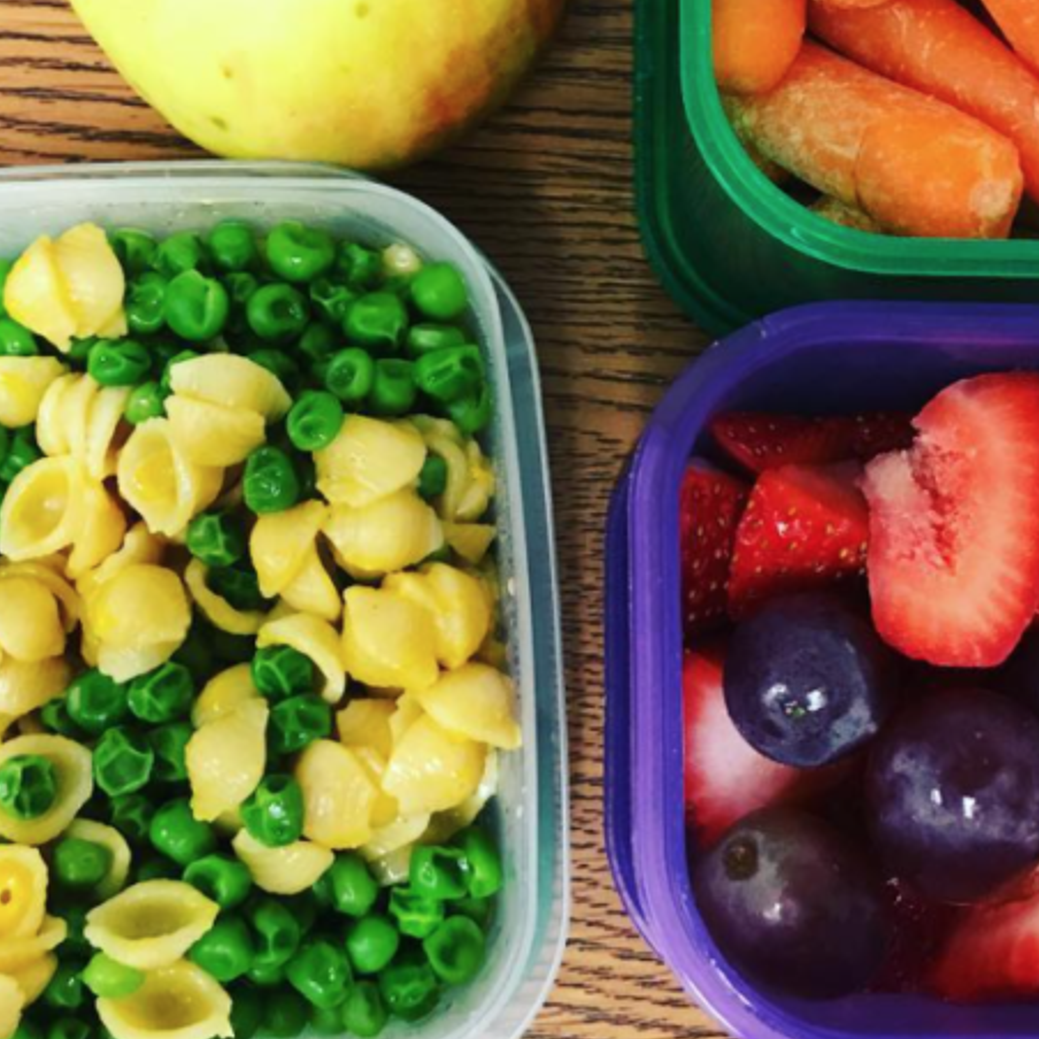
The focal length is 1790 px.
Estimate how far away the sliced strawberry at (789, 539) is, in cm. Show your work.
Edges: (857, 467), (728, 610)
True span ≈ 2.7 cm
Span in the image = sqrt((857 - 728)^2 + (610 - 467)^2) = 193 px
Depth = focal length * true span / span in the image = 1790 * 2.7 / 193 = 25.0 cm
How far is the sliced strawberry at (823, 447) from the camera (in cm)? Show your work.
Edges: (711, 438), (910, 438)
True span ≈ 2.9 cm
Span in the image = 910 - 711 = 199 px
Depth = focal length * true span / span in the image = 1790 * 2.9 / 199 = 26.1 cm
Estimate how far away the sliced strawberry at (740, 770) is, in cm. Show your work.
Edges: (706, 653), (706, 841)
True span ≈ 2.6 cm
Span in the image = 841 - 653 = 188 px
Depth = focal length * true span / span in the image = 1790 * 2.6 / 188 = 24.8 cm
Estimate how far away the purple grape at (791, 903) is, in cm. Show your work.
Edges: (696, 903), (888, 903)
True span ≈ 2.4 cm
Span in the image = 888 - 696 = 192 px
Depth = focal length * true span / span in the image = 1790 * 2.4 / 192 = 22.4 cm
